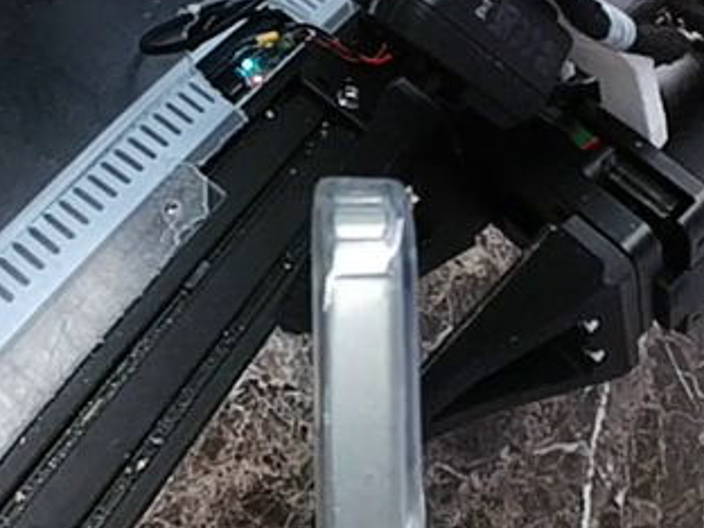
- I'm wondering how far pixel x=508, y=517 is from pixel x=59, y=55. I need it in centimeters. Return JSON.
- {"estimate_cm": 33.9}
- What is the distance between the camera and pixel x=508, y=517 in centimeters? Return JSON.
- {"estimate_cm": 38.0}
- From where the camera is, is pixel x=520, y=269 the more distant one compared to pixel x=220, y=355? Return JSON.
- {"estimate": false}
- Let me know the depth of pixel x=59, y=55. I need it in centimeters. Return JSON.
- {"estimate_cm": 38.6}
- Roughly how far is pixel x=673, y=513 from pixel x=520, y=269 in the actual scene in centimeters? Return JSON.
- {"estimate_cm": 32.7}
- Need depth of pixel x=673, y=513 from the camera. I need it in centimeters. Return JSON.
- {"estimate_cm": 42.8}
